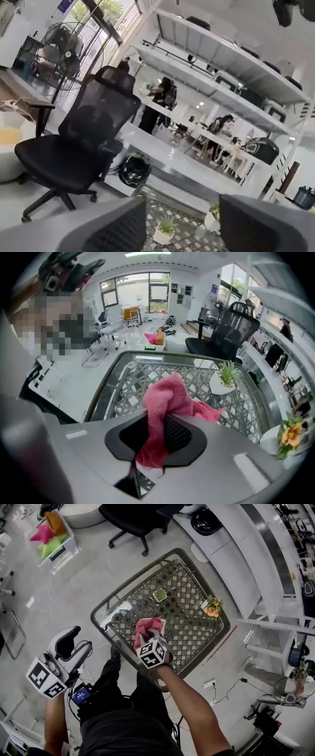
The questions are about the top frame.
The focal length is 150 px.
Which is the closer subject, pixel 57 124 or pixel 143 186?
pixel 143 186

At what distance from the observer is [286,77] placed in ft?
4.31

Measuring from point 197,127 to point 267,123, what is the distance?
0.79m

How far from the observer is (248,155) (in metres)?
1.21

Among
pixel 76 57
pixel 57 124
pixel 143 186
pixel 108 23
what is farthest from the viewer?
pixel 108 23

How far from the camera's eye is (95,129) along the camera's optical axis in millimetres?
1152

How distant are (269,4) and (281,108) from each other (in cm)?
140.8

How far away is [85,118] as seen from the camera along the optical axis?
45.18 inches

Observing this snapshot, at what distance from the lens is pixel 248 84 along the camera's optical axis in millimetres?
1713

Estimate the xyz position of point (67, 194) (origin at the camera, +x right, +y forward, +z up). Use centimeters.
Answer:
(-68.1, 100.9, -50.1)

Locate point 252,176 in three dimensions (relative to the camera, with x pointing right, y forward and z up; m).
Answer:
(1.222, 1.657, -0.682)

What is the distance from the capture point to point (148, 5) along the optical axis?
5.61m

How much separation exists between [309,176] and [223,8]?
5.78 m

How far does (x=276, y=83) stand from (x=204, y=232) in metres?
1.55

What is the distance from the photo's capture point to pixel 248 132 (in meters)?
4.64

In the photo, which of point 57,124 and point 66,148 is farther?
point 57,124

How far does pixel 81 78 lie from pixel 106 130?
5494 mm

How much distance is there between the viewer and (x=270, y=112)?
4.276ft

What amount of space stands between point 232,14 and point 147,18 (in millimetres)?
1277

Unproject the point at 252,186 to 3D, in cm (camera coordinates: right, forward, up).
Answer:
(119.2, 160.1, -79.8)

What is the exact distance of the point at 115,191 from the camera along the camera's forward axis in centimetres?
148.8

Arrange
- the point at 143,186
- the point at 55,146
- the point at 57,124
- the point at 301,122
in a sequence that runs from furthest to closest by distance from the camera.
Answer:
the point at 57,124, the point at 301,122, the point at 55,146, the point at 143,186
